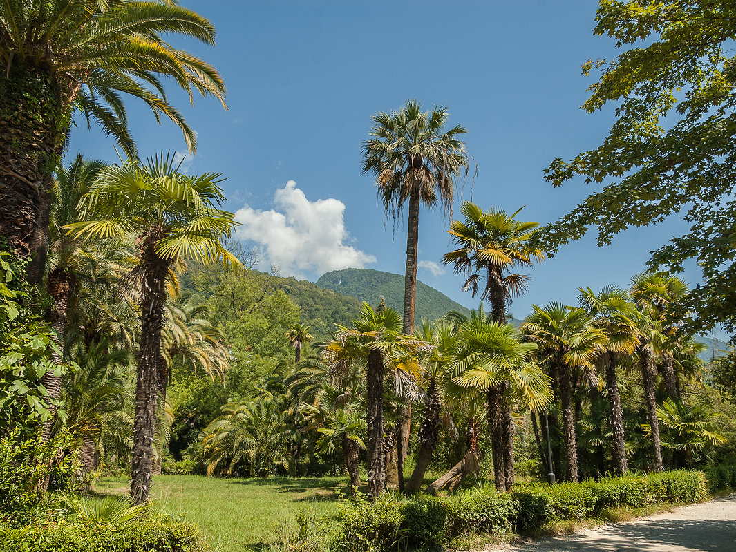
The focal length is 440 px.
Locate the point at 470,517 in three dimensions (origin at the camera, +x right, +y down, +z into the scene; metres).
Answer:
(2.19, 5.18, 9.39)

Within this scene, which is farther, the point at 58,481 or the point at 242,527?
the point at 242,527

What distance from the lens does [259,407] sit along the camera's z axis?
3186cm

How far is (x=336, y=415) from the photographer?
19.2m

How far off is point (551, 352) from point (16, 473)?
17.0 metres

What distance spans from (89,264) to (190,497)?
34.6 ft

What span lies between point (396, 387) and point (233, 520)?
5.82 metres

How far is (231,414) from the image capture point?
1305 inches

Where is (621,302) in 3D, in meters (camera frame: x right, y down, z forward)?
(10.20, 1.06, 17.60)

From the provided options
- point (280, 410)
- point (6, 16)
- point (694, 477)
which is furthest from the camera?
point (280, 410)

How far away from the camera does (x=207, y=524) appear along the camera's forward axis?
11.3 m

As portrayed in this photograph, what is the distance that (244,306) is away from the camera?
49.5m

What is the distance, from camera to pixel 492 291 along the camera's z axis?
15.9m

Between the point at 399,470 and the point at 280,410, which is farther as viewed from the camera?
the point at 280,410

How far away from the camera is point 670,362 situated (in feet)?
75.4

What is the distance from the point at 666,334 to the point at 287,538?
21.2 meters

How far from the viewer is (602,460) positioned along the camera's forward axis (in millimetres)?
23714

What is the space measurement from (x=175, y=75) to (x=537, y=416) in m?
20.8

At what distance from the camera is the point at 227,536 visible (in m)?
9.72

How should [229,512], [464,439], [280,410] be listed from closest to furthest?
[229,512] < [464,439] < [280,410]

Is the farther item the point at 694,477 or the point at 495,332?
the point at 694,477

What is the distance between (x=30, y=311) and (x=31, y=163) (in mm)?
2533

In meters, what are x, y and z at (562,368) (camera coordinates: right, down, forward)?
(7.69, 3.66, 17.28)
